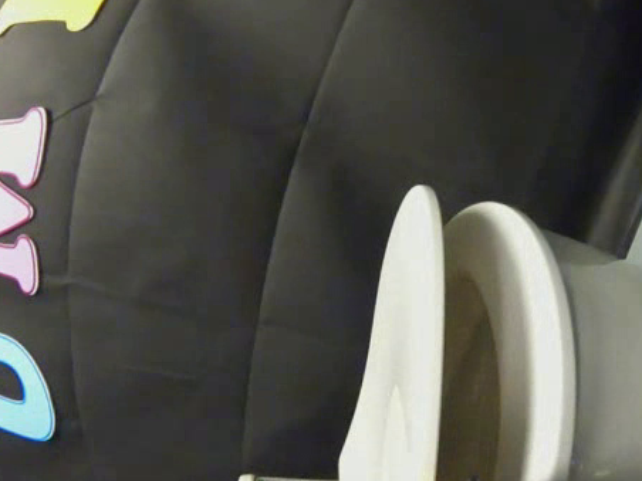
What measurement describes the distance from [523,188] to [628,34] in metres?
0.39

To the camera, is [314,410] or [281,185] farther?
[314,410]

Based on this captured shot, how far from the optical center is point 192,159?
2.296ft

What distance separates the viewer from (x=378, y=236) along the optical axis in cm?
71.2

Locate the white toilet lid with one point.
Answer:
(396,363)

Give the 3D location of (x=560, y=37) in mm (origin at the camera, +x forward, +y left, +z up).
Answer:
(626, -349, 402)

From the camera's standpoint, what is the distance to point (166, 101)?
681 millimetres

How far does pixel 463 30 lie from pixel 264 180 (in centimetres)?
39.7

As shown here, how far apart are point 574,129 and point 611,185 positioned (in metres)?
0.13

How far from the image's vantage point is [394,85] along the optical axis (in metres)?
0.66

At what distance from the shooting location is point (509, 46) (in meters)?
0.64

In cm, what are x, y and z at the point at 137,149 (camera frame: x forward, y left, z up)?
(69.9, 30.4, 17.2)

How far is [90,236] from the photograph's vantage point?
2.410 ft

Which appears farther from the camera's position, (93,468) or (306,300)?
(93,468)

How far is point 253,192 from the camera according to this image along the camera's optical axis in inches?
27.82

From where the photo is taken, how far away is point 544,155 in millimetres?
669

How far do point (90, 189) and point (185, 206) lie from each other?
0.19m

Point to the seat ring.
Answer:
(530, 351)

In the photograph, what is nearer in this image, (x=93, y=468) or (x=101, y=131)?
(x=101, y=131)
